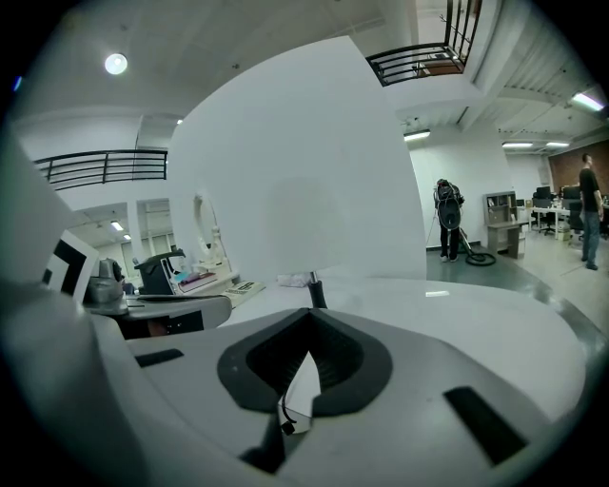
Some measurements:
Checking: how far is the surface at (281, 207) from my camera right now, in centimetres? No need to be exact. 26
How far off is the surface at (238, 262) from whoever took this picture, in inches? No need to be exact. 44
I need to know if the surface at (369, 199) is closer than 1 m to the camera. Yes.
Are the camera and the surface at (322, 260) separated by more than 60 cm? No.
